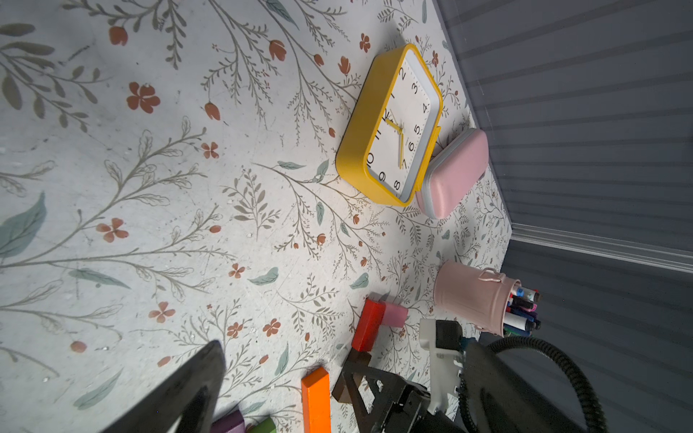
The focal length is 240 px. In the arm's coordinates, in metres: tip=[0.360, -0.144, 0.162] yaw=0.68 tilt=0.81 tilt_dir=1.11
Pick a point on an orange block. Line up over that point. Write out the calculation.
Orange block: pixel (316, 382)
Spot straight below the gripper: (225, 261)
Offset right in the picture ≈ 0.076 m
Offset up in the picture ≈ -0.144 m
Picture right, in the arm's axes = (cos(yaw), sin(yaw)) = (cos(0.68), sin(0.68)) = (0.778, 0.629)
Picture up, in the arm's axes = (-sin(yaw), cos(yaw)) = (-0.629, 0.778)
Move = offset right × picture right + offset up × picture up = 0.076 × (0.778, 0.629) + (-0.144) × (-0.629, 0.778) = (0.150, -0.064) m
Goal = tip + move = (0.360, -0.144) + (0.150, -0.064) = (0.510, -0.208) m
Length of the move = √(0.150² + (-0.064)²) = 0.163 m
Lined up before moving (within 0.02 m)? 0.163 ≥ 0.02, so no
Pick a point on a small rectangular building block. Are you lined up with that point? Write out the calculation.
Small rectangular building block: pixel (374, 309)
Spot straight below the gripper: (225, 261)
Offset right in the picture ≈ 0.166 m
Offset up in the picture ≈ -0.096 m
Picture right, in the arm's axes = (cos(yaw), sin(yaw)) = (cos(0.68), sin(0.68)) = (0.778, 0.629)
Picture up, in the arm's axes = (-sin(yaw), cos(yaw)) = (-0.629, 0.778)
Move = offset right × picture right + offset up × picture up = 0.166 × (0.778, 0.629) + (-0.096) × (-0.629, 0.778) = (0.190, 0.030) m
Goal = tip + move = (0.360, -0.144) + (0.190, 0.030) = (0.550, -0.114) m
Length of the move = √(0.190² + 0.030²) = 0.192 m
Lined up (within 0.02 m)? 0.192 ≥ 0.02, so no
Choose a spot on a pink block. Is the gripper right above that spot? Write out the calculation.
Pink block: pixel (395, 311)
Spot straight below the gripper: (225, 261)
Offset right in the picture ≈ 0.211 m
Offset up in the picture ≈ -0.116 m
Picture right, in the arm's axes = (cos(yaw), sin(yaw)) = (cos(0.68), sin(0.68)) = (0.778, 0.629)
Picture up, in the arm's axes = (-sin(yaw), cos(yaw)) = (-0.629, 0.778)
Move = offset right × picture right + offset up × picture up = 0.211 × (0.778, 0.629) + (-0.116) × (-0.629, 0.778) = (0.237, 0.042) m
Goal = tip + move = (0.360, -0.144) + (0.237, 0.042) = (0.597, -0.102) m
Length of the move = √(0.237² + 0.042²) = 0.241 m
Lined up (within 0.02 m)? 0.241 ≥ 0.02, so no
